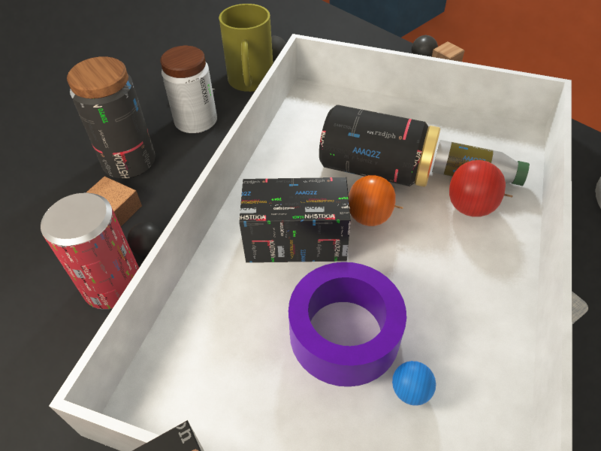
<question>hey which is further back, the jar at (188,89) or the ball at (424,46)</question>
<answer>ball</answer>
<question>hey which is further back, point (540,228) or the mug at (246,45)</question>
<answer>mug at (246,45)</answer>
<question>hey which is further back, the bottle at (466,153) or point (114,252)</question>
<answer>bottle at (466,153)</answer>
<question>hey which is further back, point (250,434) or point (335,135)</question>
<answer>point (335,135)</answer>
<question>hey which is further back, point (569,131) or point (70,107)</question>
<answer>point (70,107)</answer>
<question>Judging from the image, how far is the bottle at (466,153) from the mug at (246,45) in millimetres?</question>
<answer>344</answer>
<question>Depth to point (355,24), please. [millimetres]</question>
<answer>934</answer>
